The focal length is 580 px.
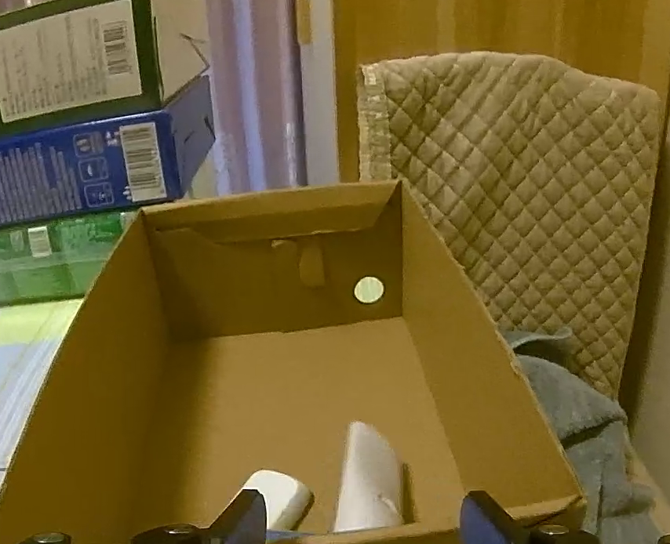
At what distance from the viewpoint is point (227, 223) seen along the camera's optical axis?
46.3 cm

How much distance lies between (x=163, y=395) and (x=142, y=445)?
0.226 ft

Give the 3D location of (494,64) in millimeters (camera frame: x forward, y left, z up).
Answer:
(697, -197, 269)

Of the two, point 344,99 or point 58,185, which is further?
point 344,99

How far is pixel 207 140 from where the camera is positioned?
2.194 feet

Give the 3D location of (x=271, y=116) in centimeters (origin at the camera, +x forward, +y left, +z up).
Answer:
(157.6, 17.4, 43.1)

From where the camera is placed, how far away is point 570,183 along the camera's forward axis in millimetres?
743

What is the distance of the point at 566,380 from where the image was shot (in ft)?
2.32

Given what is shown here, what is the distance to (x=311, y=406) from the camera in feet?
1.40

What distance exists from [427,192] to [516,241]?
0.470 ft

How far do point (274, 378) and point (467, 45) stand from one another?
1.684 feet

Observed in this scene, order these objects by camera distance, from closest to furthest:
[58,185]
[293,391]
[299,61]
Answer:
[293,391] → [58,185] → [299,61]

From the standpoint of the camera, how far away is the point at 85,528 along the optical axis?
227mm

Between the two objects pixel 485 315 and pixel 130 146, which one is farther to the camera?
pixel 130 146

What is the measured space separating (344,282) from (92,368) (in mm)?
243

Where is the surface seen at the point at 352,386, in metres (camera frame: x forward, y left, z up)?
(0.442, -0.013, -0.087)

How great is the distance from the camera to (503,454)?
257mm

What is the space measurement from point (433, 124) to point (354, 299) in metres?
0.31

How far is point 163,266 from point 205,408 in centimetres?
12.6

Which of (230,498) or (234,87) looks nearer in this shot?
(230,498)

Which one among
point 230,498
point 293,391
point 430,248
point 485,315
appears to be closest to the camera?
point 485,315

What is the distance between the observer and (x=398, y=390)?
0.44m

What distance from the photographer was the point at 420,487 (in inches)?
13.70
